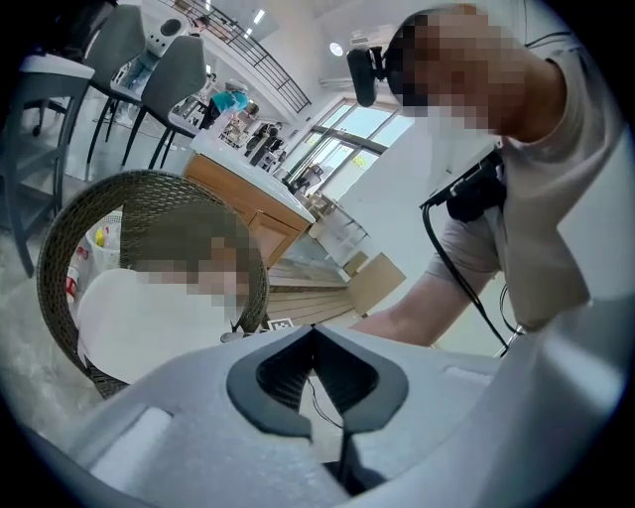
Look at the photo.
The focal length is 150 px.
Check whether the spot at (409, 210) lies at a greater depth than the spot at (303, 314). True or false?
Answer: true
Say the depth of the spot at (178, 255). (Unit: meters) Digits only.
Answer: 0.4
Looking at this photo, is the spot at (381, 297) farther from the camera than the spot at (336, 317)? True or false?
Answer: true
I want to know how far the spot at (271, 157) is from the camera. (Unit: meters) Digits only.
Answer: 4.3
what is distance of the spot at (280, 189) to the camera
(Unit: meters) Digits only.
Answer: 0.8
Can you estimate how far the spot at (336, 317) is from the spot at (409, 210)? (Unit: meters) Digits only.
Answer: 2.1
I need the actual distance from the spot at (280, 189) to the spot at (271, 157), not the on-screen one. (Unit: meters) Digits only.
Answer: 4.6
